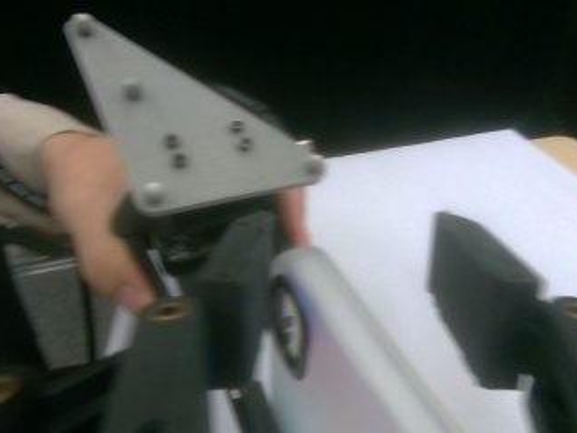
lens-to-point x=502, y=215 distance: 38.5 cm
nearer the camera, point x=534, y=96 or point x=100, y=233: point x=100, y=233
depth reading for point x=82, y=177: 18.4 cm
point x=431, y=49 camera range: 115.2 cm
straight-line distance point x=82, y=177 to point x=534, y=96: 152.0 cm
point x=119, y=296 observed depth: 15.8 cm
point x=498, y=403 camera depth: 24.0 cm
